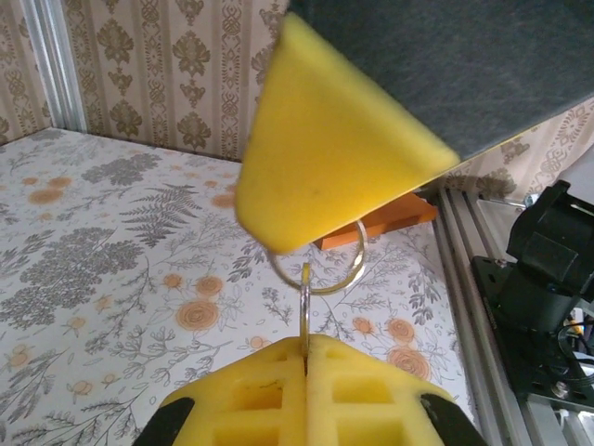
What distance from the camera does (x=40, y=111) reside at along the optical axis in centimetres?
66.4

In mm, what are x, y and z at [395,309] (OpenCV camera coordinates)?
(102, 92, 386)

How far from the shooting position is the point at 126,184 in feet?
1.76

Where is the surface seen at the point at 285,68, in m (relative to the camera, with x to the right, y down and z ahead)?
(-0.002, -0.023, 0.054)

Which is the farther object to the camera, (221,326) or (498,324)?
(498,324)

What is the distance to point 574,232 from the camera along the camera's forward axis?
0.964 ft

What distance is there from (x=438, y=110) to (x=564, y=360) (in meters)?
0.39

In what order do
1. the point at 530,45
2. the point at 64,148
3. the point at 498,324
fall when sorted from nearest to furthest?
the point at 530,45 < the point at 498,324 < the point at 64,148

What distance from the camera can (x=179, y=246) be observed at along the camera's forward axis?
1.411ft

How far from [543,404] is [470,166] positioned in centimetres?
41.7

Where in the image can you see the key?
[304, 302]

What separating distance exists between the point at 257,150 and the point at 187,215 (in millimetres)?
447

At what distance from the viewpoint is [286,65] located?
0.05 m

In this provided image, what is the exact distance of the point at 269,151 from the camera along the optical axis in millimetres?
62

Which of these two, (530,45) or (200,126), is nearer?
(530,45)

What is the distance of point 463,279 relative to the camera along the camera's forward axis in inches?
17.53

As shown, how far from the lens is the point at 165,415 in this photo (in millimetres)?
61

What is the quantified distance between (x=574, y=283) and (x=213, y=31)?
0.60 metres
